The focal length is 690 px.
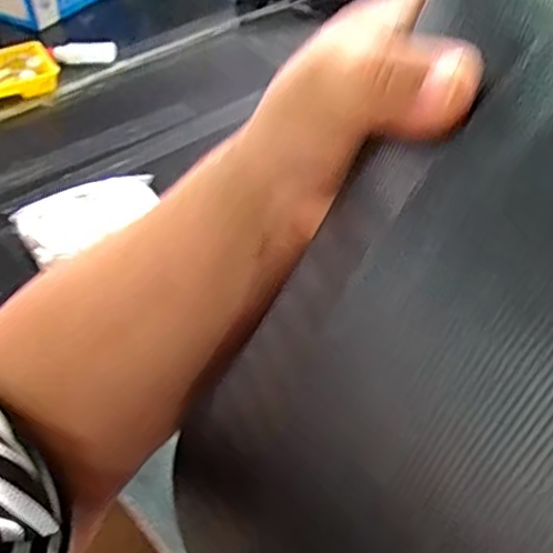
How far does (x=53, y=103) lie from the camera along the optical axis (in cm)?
101.6

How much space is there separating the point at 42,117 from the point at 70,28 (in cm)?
27.4

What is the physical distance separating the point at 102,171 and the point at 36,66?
0.222 m

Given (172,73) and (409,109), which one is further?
(172,73)

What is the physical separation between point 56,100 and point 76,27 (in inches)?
10.26

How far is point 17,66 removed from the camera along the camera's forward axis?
1.012 meters

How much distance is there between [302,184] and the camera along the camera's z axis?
24.7 centimetres

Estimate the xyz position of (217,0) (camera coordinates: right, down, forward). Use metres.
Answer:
(-0.132, -0.617, 1.544)

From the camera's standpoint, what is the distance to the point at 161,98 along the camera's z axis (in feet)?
3.844

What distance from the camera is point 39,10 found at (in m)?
1.119

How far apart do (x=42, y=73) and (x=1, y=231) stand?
12.26 inches

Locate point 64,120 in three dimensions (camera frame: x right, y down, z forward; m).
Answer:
(-0.314, -0.232, 1.039)

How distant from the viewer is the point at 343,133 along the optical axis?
0.716ft

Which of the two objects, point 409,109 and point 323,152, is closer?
point 409,109

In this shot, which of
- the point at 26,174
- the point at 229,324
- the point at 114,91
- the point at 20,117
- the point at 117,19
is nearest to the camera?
the point at 229,324

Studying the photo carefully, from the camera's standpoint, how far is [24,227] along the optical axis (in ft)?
2.679

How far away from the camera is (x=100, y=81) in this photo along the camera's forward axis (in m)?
1.064

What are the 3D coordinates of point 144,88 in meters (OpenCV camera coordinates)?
(-0.215, -0.309, 1.138)

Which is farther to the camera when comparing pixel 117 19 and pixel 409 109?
pixel 117 19

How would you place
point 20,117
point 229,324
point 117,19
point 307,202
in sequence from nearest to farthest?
point 307,202, point 229,324, point 20,117, point 117,19

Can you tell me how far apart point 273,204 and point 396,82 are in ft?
0.276

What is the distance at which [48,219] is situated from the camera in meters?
0.824

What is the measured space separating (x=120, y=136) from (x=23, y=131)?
0.513ft
